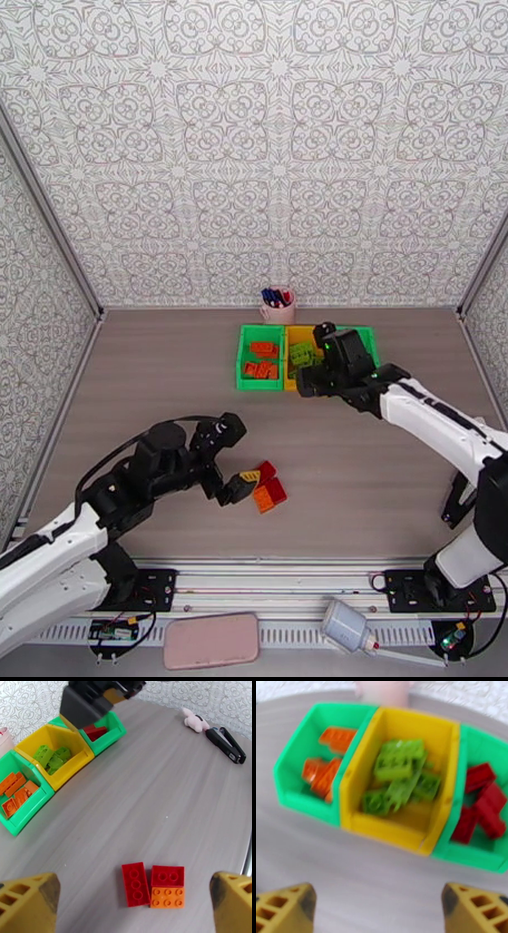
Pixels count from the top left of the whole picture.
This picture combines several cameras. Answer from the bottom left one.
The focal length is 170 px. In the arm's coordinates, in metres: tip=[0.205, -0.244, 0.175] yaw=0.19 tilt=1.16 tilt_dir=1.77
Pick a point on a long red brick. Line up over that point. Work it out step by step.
Long red brick: pixel (136, 884)
Spot straight below the gripper: (133, 904)
Gap right in the picture: about 0.003 m
Gap up in the picture: about 0.031 m
Picture right, in the arm's axes = (cos(yaw), sin(yaw)) = (cos(0.19), sin(0.19)) = (0.982, 0.189)
Picture up, in the arm's axes = (-sin(yaw), cos(yaw)) = (-0.189, 0.982)
Move = gap right * picture right + gap up * picture up = 0.003 * (0.982, 0.189) + 0.031 * (-0.189, 0.982) = (-0.003, 0.031) m
New position = tip + move = (0.205, -0.244) + (-0.003, 0.031) = (0.202, -0.213) m
Distance to move = sqrt((-0.003)^2 + 0.031^2) = 0.031 m
Already lined up (within 0.02 m)? 0.031 >= 0.02, so no
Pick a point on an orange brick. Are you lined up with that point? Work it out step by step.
Orange brick: pixel (167, 898)
Spot straight below the gripper: (133, 904)
Gap right in the picture: about 0.047 m
Gap up in the picture: about 0.008 m
Picture right, in the arm's axes = (cos(yaw), sin(yaw)) = (cos(0.19), sin(0.19)) = (0.982, 0.189)
Picture up, in the arm's axes = (-sin(yaw), cos(yaw)) = (-0.189, 0.982)
Move = gap right * picture right + gap up * picture up = 0.047 * (0.982, 0.189) + 0.008 * (-0.189, 0.982) = (0.045, 0.017) m
New position = tip + move = (0.205, -0.244) + (0.045, 0.017) = (0.250, -0.227) m
Distance to move = sqrt(0.045^2 + 0.017^2) = 0.048 m
Lined up (within 0.02 m)? 0.048 >= 0.02, so no
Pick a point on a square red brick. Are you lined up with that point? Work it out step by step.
Square red brick: pixel (167, 875)
Spot straight below the gripper: (133, 904)
Gap right in the picture: about 0.049 m
Gap up in the picture: about 0.043 m
Picture right, in the arm's axes = (cos(yaw), sin(yaw)) = (cos(0.19), sin(0.19)) = (0.982, 0.189)
Picture up, in the arm's axes = (-sin(yaw), cos(yaw)) = (-0.189, 0.982)
Move = gap right * picture right + gap up * picture up = 0.049 * (0.982, 0.189) + 0.043 * (-0.189, 0.982) = (0.040, 0.051) m
New position = tip + move = (0.205, -0.244) + (0.040, 0.051) = (0.245, -0.193) m
Distance to move = sqrt(0.040^2 + 0.051^2) = 0.065 m
Lined up (within 0.02 m)? 0.065 >= 0.02, so no
